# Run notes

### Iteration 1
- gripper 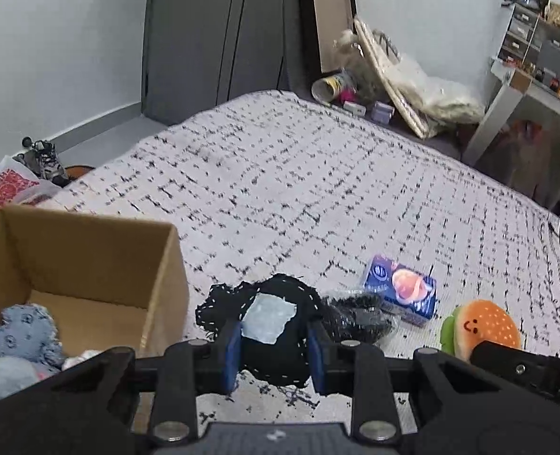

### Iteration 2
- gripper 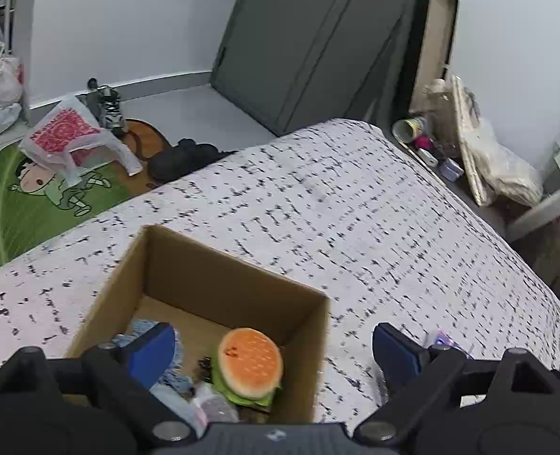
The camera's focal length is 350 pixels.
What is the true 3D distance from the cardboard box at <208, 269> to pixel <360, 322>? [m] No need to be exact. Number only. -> 0.19
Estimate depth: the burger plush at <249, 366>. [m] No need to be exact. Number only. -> 0.24
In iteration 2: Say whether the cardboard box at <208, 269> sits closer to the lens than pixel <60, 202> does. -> Yes.
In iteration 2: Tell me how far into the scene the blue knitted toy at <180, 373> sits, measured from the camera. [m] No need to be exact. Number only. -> 0.27
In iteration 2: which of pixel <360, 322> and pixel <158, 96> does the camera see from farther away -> pixel <158, 96>
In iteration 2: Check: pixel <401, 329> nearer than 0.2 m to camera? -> No.
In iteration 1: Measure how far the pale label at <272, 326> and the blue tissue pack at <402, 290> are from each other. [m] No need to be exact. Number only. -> 0.20
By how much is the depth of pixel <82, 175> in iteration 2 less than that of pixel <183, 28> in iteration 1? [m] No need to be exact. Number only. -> 0.36
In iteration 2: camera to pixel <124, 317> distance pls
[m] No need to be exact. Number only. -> 0.26
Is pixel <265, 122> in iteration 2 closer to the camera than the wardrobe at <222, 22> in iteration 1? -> No.
